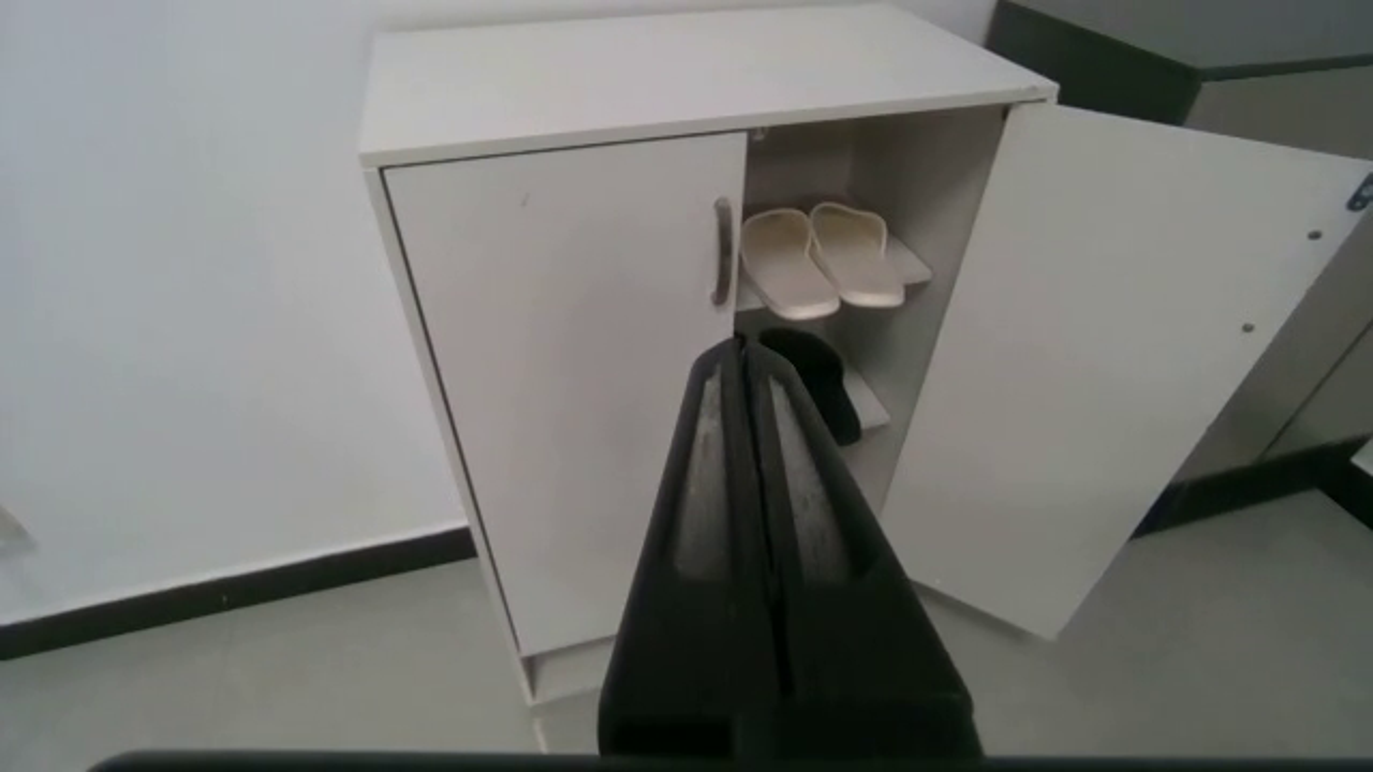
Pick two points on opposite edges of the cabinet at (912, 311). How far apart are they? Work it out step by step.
True size ≈ 72.9 cm
Edges: (427, 373), (1323, 260)
Apparent size = √((1323 - 427)² + (373 - 260)²) = 903 px
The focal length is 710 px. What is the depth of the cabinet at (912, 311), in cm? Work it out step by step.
Depth = focal length · true size / apparent size = 710 · 72.9 / 903 = 57.3 cm
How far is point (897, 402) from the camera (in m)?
0.898
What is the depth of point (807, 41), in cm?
64.4
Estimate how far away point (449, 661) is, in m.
1.067
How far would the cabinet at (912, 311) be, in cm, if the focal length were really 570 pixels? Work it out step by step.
Depth = focal length · true size / apparent size = 570 · 72.9 / 903 = 46.0 cm
